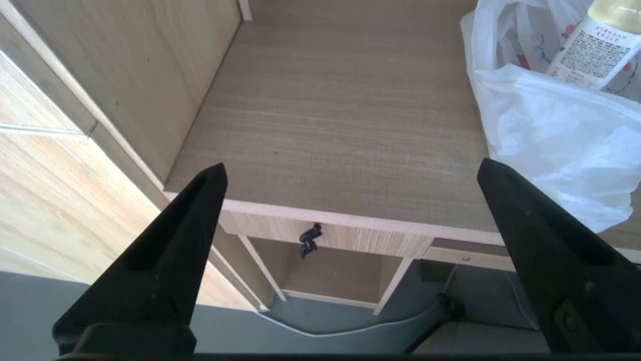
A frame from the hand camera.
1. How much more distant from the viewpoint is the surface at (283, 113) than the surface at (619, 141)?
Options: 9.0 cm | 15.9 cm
15.9 cm
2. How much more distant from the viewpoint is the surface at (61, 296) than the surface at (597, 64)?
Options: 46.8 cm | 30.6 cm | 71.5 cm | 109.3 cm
71.5 cm
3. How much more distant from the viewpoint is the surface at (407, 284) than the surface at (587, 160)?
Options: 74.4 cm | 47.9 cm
74.4 cm
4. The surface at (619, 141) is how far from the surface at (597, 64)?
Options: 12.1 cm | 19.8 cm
12.1 cm
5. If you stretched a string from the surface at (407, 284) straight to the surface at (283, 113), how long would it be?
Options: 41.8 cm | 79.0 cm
79.0 cm
